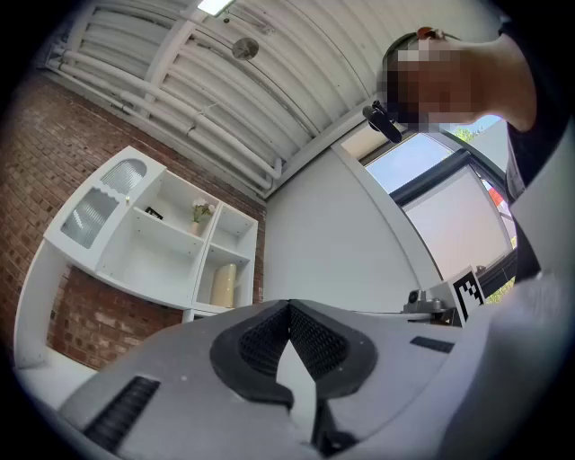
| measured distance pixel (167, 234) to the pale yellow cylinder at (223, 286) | 397 millimetres |
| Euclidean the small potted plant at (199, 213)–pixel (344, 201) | 978 millimetres |
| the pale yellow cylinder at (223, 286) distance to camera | 629 millimetres |
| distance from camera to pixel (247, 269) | 782 millimetres |
